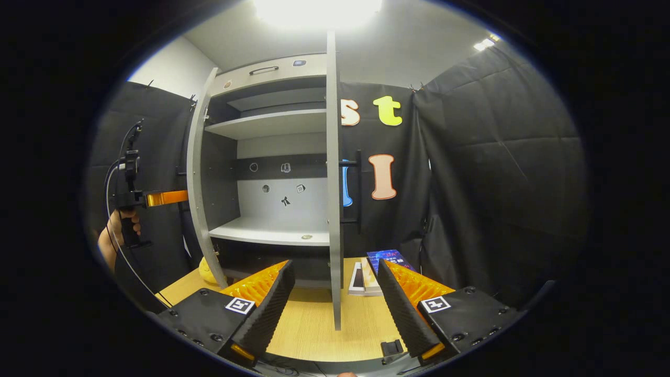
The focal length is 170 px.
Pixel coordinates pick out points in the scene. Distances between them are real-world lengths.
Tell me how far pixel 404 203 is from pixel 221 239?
1.003 metres

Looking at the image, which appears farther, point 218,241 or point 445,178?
point 445,178

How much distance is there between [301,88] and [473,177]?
82.7 centimetres

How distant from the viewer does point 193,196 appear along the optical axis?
0.403 metres

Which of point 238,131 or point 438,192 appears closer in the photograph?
point 238,131

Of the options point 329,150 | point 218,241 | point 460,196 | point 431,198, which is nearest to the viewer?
point 329,150

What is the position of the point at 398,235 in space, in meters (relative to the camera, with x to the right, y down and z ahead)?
(0.401, 0.317, 1.010)

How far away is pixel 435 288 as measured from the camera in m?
0.082

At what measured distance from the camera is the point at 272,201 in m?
0.731

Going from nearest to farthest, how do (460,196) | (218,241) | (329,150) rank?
(329,150) → (218,241) → (460,196)

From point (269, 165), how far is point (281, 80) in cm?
42.2

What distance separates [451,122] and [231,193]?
112.5cm

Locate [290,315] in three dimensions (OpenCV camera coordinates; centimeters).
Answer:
(-17.1, 51.7, 44.9)

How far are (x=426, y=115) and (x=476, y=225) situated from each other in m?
0.759

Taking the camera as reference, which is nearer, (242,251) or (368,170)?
(242,251)

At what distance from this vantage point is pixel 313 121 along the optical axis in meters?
0.497

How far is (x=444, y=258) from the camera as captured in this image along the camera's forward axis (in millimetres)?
813

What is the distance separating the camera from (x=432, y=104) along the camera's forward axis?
748mm

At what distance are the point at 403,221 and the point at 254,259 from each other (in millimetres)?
879

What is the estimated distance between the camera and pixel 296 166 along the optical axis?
715 millimetres

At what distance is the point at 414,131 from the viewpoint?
0.945 meters

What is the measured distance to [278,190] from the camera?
727 mm

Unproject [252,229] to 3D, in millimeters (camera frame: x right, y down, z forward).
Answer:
(-320, 159, 572)
